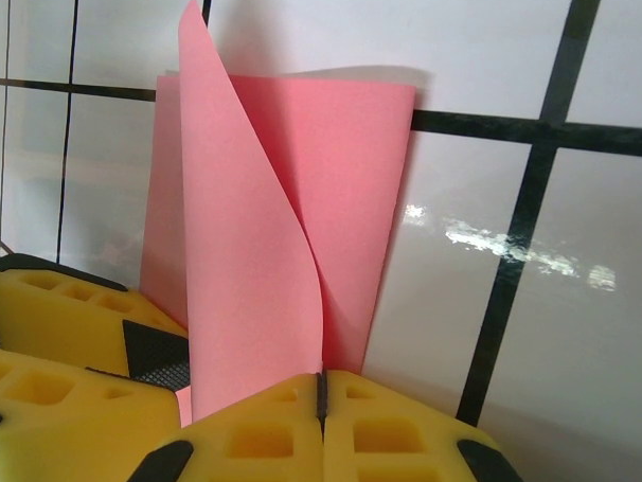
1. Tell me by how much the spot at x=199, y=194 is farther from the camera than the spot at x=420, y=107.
24 mm
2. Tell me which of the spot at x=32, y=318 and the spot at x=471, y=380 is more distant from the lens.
the spot at x=32, y=318
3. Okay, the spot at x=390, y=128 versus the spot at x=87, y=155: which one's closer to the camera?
the spot at x=390, y=128
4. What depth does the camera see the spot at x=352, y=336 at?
91 mm
